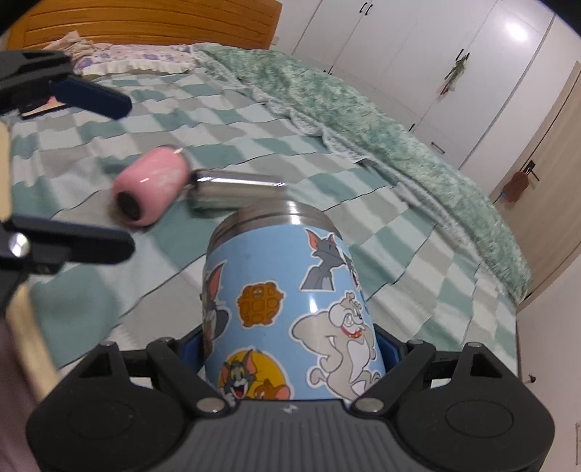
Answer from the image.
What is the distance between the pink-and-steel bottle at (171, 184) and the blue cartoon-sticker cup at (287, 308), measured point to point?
Straight line: 302 millimeters.

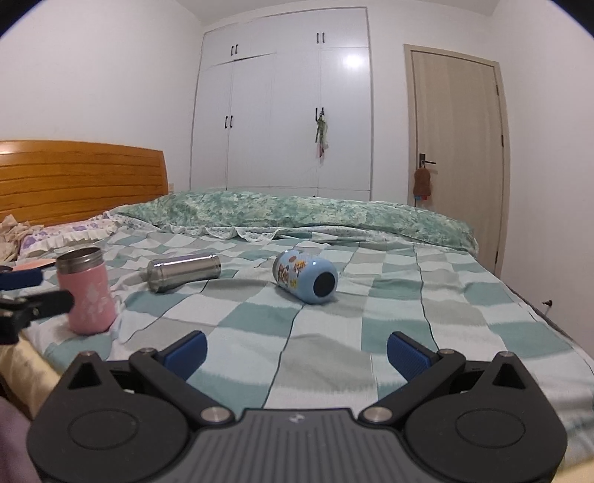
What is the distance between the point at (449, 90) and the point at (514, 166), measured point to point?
Straight line: 841 millimeters.

